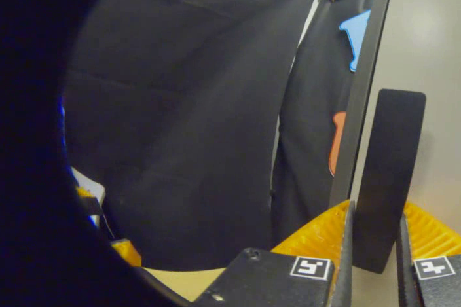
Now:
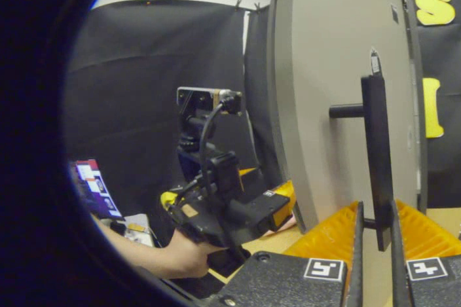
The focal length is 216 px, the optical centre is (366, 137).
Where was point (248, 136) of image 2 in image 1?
[271, 135]
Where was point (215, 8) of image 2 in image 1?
out of view
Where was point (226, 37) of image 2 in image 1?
[286, 15]
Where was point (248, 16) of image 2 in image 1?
[318, 2]
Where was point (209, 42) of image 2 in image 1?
[264, 15]
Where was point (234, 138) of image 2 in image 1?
[251, 137]
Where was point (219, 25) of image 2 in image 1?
out of view
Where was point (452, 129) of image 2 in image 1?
out of view
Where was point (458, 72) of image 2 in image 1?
out of view
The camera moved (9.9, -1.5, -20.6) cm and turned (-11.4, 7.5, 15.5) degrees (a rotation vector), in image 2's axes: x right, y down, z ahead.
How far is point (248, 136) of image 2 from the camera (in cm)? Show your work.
In image 1: (271, 135)
Lens distortion: too large to triangulate
Depth by eye: about 81.4 cm
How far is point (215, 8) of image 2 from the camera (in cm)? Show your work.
In image 1: out of view, so can't triangulate
Depth by eye: about 58.0 cm
